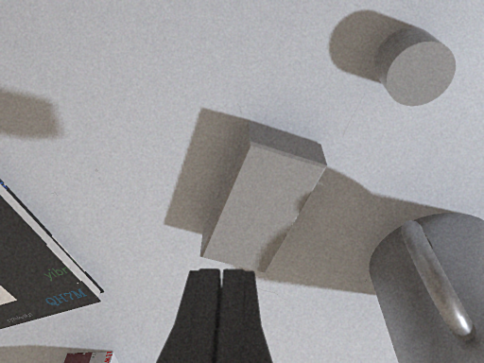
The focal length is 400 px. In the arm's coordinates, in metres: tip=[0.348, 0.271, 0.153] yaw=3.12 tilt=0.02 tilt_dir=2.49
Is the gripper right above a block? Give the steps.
Block: pixel (261, 197)
Where the gripper would land: (229, 162)
Error right in the image ≈ 0.016 m
Error up in the image ≈ -0.007 m
Image right, in the arm's axes = (cos(yaw), sin(yaw)) = (cos(3.12), sin(3.12)) = (-1.000, 0.022)
Image up, in the arm's axes = (-sin(yaw), cos(yaw)) = (-0.022, -1.000)
Move = error right * image right + error up * image up = 0.016 * (-1.000, 0.022) + (-0.007) * (-0.022, -1.000) = (-0.016, 0.007) m
Goal = tip + move = (0.348, 0.271) + (-0.016, 0.007) = (0.332, 0.278) m
Distance to move = sqrt((-0.016)^2 + 0.007^2) = 0.017 m
Lined up (within 0.02 m)? 0.017 < 0.02, so yes
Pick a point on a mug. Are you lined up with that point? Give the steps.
Mug: pixel (412, 299)
Where the gripper would land: (229, 162)
Error right in the image ≈ 0.096 m
Error up in the image ≈ -0.056 m
Image right, in the arm's axes = (cos(yaw), sin(yaw)) = (cos(3.12), sin(3.12)) = (-1.000, 0.022)
Image up, in the arm's axes = (-sin(yaw), cos(yaw)) = (-0.022, -1.000)
Move = error right * image right + error up * image up = 0.096 * (-1.000, 0.022) + (-0.056) * (-0.022, -1.000) = (-0.095, 0.058) m
Goal = tip + move = (0.348, 0.271) + (-0.095, 0.058) = (0.253, 0.329) m
Distance to move = sqrt((-0.095)^2 + 0.058^2) = 0.111 m
Lined up (within 0.02 m)? 0.111 >= 0.02, so no
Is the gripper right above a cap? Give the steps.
Cap: pixel (414, 66)
Where the gripper would land: (229, 162)
Error right in the image ≈ 0.079 m
Error up in the image ≈ 0.060 m
Image right, in the arm's axes = (cos(yaw), sin(yaw)) = (cos(3.12), sin(3.12)) = (-1.000, 0.022)
Image up, in the arm's axes = (-sin(yaw), cos(yaw)) = (-0.022, -1.000)
Move = error right * image right + error up * image up = 0.079 * (-1.000, 0.022) + 0.060 * (-0.022, -1.000) = (-0.080, -0.058) m
Goal = tip + move = (0.348, 0.271) + (-0.080, -0.058) = (0.268, 0.213) m
Distance to move = sqrt((-0.080)^2 + (-0.058)^2) = 0.099 m
Lined up (within 0.02 m)? 0.099 >= 0.02, so no
